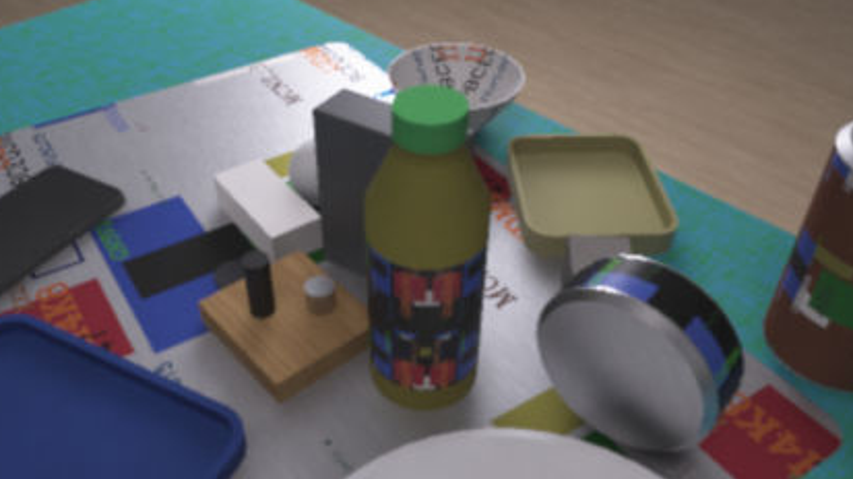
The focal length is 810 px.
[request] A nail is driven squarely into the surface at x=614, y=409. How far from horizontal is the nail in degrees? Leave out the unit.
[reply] 0
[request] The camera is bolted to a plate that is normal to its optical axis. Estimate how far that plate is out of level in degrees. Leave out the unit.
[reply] 50
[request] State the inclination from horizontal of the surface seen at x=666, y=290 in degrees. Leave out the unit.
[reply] 7
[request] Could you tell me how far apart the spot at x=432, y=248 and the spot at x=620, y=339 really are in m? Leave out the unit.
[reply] 0.09
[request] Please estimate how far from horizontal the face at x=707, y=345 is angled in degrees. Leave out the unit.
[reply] 43
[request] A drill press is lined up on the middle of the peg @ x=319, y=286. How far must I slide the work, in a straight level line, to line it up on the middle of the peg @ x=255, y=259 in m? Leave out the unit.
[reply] 0.03
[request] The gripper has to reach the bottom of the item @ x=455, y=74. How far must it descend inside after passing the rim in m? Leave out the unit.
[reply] 0.04
